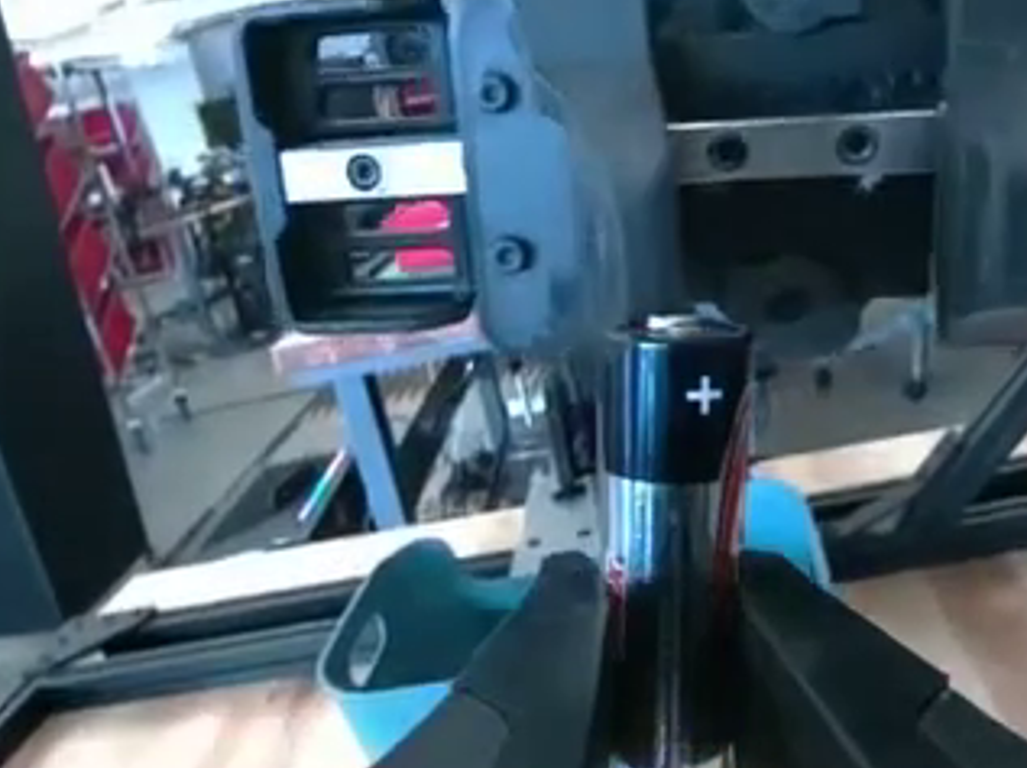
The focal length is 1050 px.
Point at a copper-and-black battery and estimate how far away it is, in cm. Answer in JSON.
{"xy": [675, 387], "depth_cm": 9.3}
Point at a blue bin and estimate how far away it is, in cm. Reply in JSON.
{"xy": [416, 627], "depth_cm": 49.9}
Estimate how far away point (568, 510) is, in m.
0.666
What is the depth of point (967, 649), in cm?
46.7
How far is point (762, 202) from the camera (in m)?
0.171
